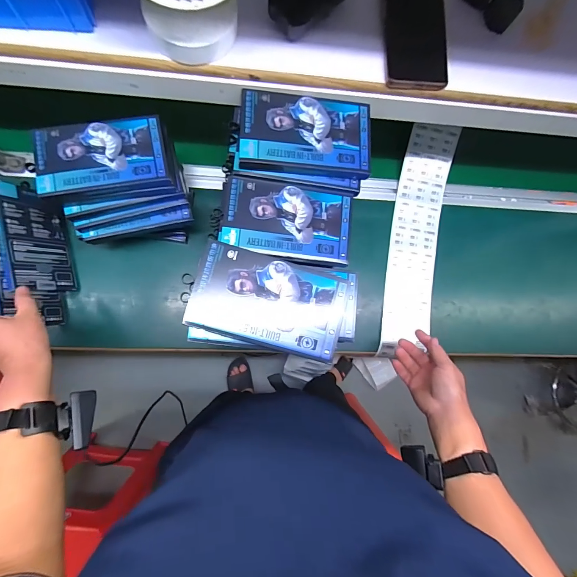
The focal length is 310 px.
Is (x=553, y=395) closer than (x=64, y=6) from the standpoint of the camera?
No

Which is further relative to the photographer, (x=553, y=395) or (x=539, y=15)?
(x=553, y=395)

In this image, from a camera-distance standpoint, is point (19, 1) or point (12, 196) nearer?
point (19, 1)

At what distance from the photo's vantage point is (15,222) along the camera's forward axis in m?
0.445

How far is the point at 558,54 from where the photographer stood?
0.434 metres

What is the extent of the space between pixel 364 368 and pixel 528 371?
0.714m

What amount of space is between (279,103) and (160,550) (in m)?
0.440

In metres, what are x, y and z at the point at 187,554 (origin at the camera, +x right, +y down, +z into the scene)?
(-0.057, 0.150, 0.166)

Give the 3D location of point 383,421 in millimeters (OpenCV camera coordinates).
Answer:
(381, 546, 1291)

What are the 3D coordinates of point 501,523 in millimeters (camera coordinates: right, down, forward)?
(230, 256, 347)

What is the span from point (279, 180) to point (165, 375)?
101.8cm

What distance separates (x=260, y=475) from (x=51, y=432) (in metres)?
0.261

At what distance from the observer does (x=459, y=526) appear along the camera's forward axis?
208 mm

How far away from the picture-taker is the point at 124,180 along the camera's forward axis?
403mm

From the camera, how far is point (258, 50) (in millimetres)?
375

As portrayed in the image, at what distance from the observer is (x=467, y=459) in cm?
39.6

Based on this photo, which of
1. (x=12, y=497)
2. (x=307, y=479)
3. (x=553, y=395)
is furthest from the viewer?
(x=553, y=395)

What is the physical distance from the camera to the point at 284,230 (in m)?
0.396

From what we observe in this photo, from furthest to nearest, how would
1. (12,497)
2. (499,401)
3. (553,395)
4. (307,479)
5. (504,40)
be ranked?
(499,401)
(553,395)
(504,40)
(12,497)
(307,479)

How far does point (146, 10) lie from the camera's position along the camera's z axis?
1.069 feet

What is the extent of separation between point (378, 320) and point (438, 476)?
0.269m

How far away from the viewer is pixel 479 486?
37.9cm

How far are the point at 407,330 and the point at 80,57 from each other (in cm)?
62.3
